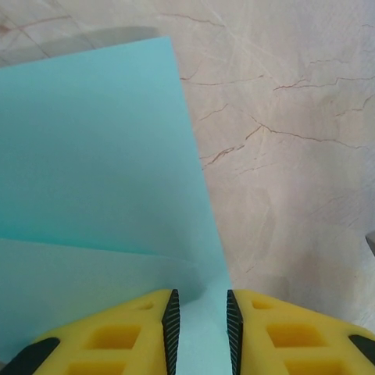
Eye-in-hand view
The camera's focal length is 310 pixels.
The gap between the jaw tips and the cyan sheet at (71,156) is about 0.057 meters.
